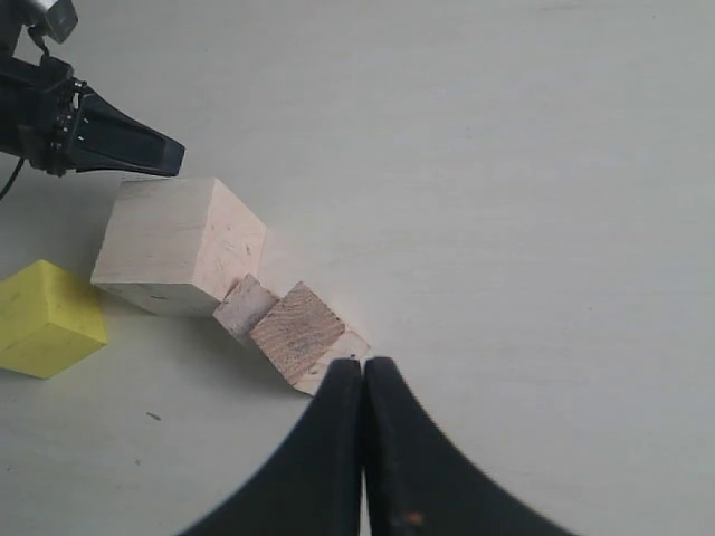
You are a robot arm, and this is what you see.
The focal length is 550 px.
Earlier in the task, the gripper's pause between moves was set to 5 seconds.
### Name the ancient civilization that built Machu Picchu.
The Inca civilization built Machu Picchu.

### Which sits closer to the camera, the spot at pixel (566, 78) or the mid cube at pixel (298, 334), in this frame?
Between the spot at pixel (566, 78) and the mid cube at pixel (298, 334), the one closer to the camera is the mid cube at pixel (298, 334).

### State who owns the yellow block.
Can't tell from the photo.

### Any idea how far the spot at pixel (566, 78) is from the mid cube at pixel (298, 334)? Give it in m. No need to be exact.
The 3D distance between the spot at pixel (566, 78) and the mid cube at pixel (298, 334) comes to 0.28 metres.

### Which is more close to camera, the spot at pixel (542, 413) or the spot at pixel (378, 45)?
Between the spot at pixel (542, 413) and the spot at pixel (378, 45), the lens is nearest to the spot at pixel (542, 413).

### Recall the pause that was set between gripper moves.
5 seconds

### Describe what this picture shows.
Several blocks, most of them pale and one yellow, sit on a light surface, with dark gripper parts at the bottom and upper left.

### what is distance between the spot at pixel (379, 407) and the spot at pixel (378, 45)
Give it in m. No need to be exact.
The spot at pixel (378, 45) lies at a distance from the spot at pixel (379, 407) of about 0.45 metres.

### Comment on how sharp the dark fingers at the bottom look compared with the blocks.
The dark fingers look softer and blurrier than the blocks.

